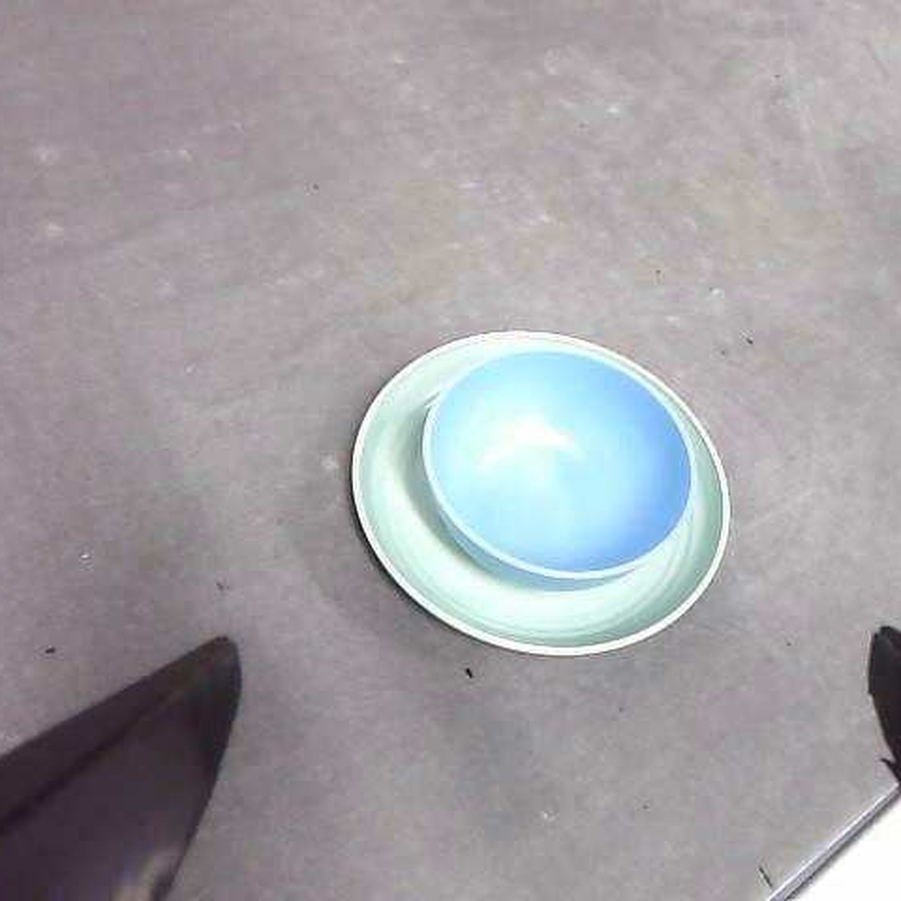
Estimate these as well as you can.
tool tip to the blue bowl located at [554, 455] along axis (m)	0.339
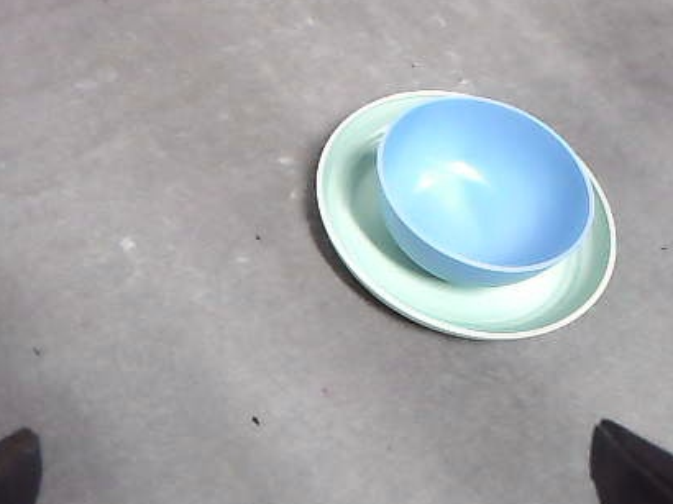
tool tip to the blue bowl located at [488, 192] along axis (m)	0.387
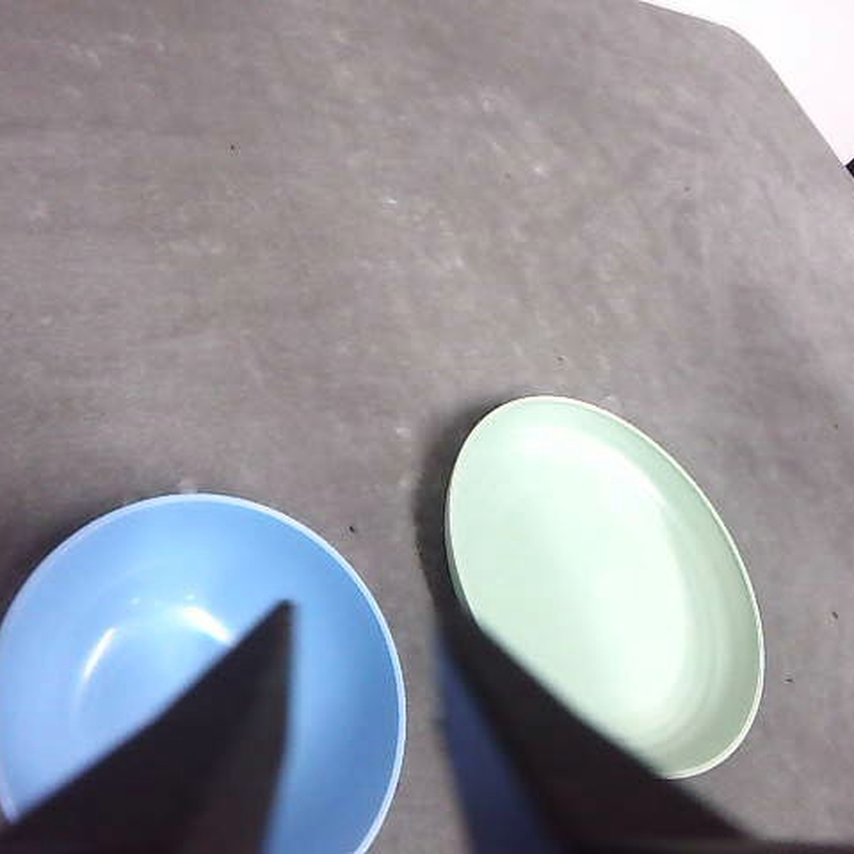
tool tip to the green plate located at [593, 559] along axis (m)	0.275
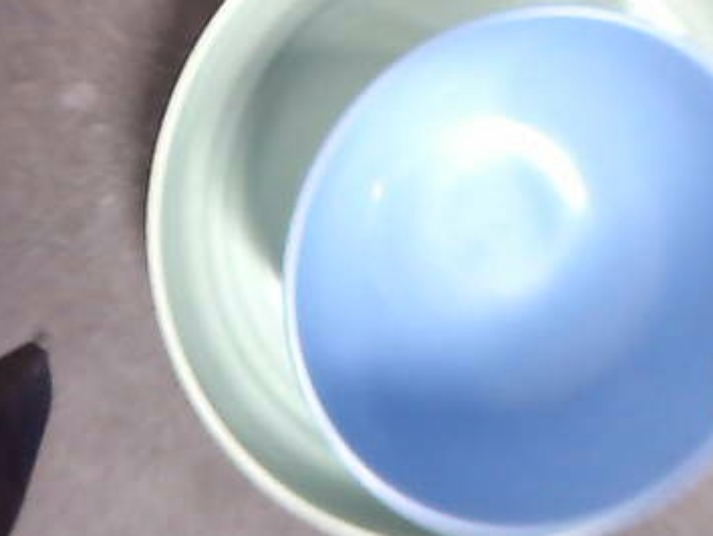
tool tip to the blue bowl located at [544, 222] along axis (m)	0.153
